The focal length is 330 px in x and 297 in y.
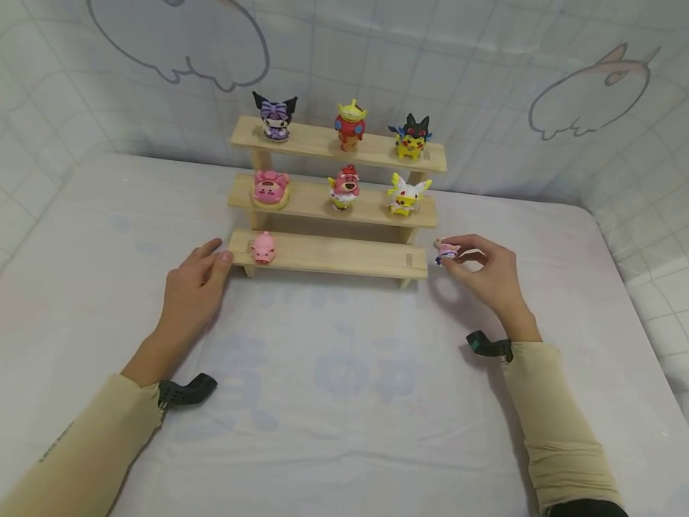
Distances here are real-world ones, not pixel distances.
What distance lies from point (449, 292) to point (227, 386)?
0.36 meters

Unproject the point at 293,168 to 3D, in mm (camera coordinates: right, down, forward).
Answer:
(-95, -188, 644)

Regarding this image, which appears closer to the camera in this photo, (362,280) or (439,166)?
(439,166)

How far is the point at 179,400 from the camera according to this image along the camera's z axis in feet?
1.34

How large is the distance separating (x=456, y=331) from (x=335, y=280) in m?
0.21

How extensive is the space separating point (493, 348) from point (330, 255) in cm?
27.7

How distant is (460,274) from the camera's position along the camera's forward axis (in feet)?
1.50

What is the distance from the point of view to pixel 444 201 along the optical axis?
2.236ft

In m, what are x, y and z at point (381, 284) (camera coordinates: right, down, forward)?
(0.060, 0.046, 0.540)

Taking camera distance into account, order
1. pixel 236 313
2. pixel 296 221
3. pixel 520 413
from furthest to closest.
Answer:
1. pixel 296 221
2. pixel 236 313
3. pixel 520 413

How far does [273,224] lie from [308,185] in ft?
0.36

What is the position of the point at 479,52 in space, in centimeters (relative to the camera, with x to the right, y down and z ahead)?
(18.0, -30.4, 42.7)

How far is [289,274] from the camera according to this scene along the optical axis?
0.54 meters

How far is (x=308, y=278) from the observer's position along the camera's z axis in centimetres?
53.9

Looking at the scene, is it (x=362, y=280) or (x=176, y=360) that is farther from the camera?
(x=362, y=280)

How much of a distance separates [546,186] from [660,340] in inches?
15.28

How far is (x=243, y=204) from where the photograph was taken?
0.48 metres

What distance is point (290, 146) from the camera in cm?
46.2

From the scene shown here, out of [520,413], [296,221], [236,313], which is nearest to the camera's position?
[520,413]

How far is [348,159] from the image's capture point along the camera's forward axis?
46.8 centimetres

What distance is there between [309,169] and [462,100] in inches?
11.71

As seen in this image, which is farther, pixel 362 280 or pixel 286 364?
pixel 362 280

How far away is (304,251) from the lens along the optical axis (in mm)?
508
